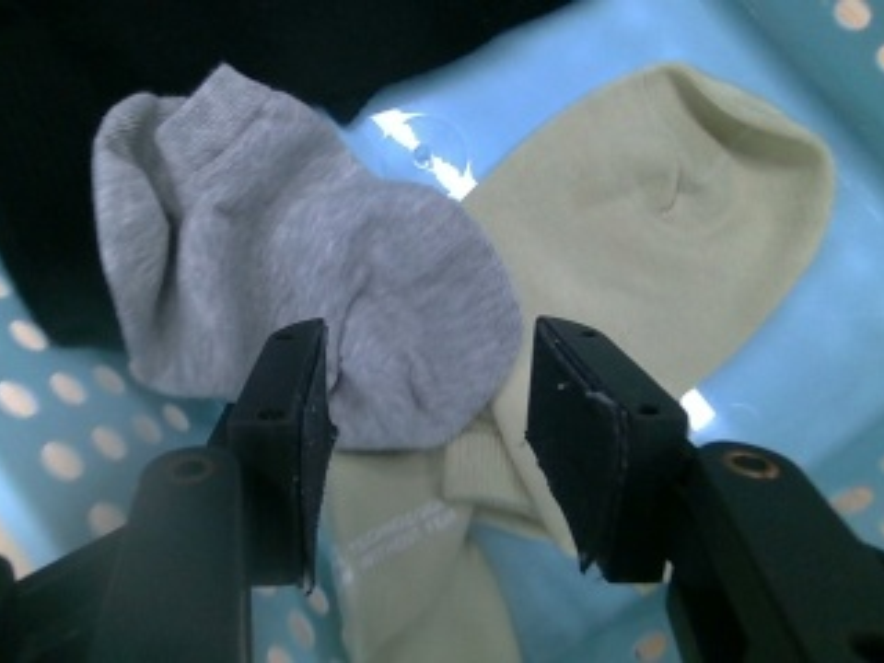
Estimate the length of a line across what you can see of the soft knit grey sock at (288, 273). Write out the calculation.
True size ≈ 11.0 cm
Edges: (92, 180), (506, 377)
Apparent size = √((506 − 92)² + (377 − 180)²) = 458 px
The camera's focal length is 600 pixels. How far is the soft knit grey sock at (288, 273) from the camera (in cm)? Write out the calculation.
Distance = focal length × true size ÷ apparent size = 600 × 11.0 ÷ 458 = 14.4 cm
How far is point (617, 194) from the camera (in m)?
0.164
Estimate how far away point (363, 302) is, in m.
0.159
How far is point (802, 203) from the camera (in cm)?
15.3
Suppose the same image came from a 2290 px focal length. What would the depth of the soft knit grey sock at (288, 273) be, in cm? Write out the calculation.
Distance = focal length × true size ÷ apparent size = 2290 × 11.0 ÷ 458 = 55.0 cm
